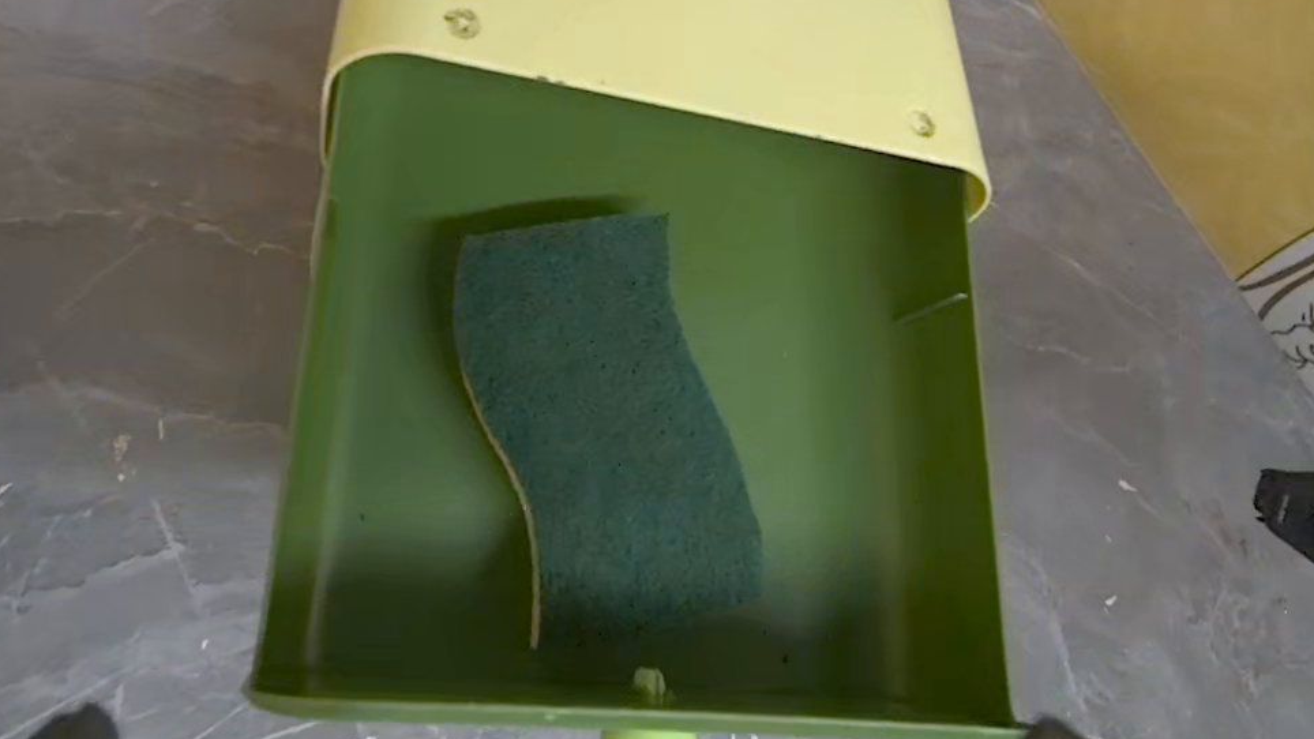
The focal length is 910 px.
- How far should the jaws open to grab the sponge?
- Close to 65 millimeters.
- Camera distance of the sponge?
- Roughly 262 millimeters from the viewpoint.
